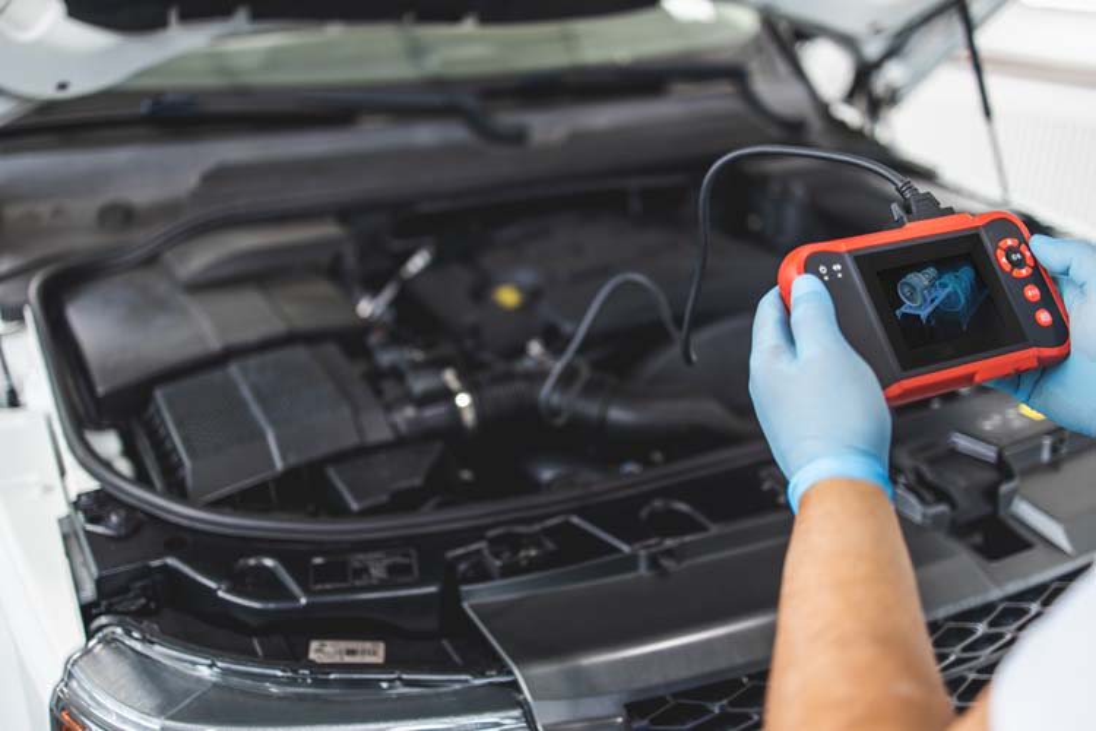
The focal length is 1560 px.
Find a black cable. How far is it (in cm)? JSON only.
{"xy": [775, 151], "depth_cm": 130.5}
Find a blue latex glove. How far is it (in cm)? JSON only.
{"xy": [814, 395], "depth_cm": 121.3}
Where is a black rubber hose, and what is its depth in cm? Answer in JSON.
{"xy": [582, 411], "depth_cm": 169.9}
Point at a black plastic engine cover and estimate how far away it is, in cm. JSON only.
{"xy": [187, 325], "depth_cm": 174.7}
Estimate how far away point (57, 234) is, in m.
1.910
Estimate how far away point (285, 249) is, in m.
1.890
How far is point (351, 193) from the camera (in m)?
1.986
